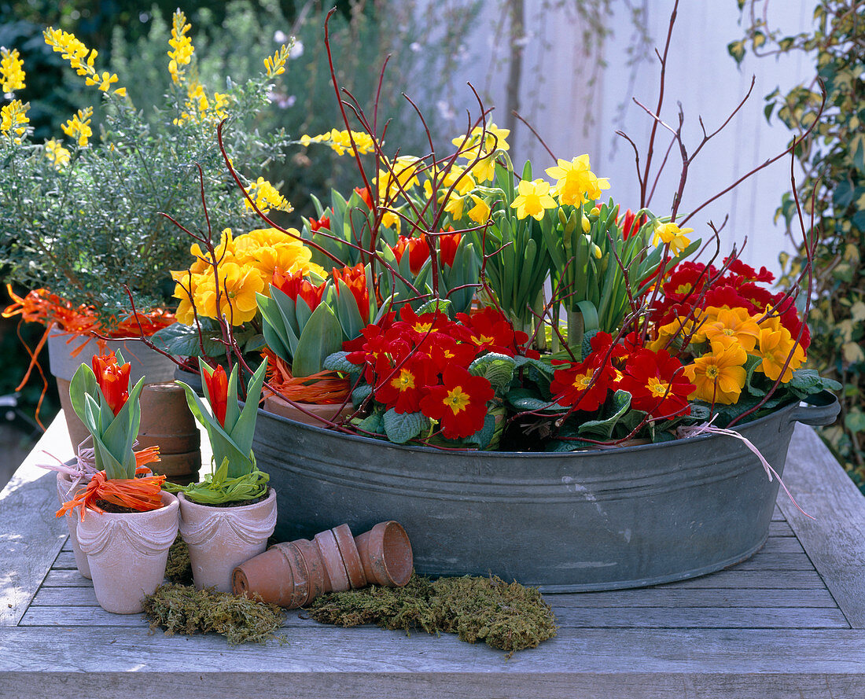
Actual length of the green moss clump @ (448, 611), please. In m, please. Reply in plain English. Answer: It measures roughly 0.2 m.
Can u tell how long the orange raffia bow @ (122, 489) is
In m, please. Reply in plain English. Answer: I'd put the orange raffia bow @ (122, 489) at 0.1 m.
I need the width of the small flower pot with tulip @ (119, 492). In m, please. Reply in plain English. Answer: Maybe 0.1 m.
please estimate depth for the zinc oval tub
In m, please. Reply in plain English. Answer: 1.3 m.
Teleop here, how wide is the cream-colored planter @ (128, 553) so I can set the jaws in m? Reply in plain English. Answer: Close to 0.1 m.
